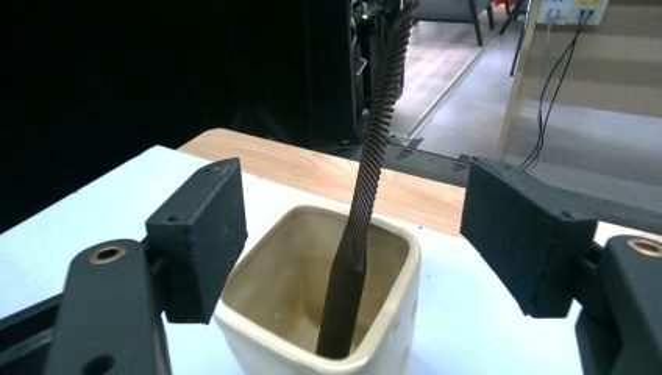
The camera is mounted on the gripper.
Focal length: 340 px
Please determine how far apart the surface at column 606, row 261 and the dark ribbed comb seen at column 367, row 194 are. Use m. Roughly 0.091 metres in a straight line.
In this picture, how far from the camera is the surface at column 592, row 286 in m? 0.069 metres from the camera.
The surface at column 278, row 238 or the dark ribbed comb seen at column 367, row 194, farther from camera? The farther one is the surface at column 278, row 238.
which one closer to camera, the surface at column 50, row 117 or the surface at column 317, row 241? The surface at column 317, row 241 is closer to the camera.
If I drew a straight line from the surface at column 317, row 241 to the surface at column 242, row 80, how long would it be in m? About 1.265 metres apart.
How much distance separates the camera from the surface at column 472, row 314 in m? Somewhere near 0.253 metres.
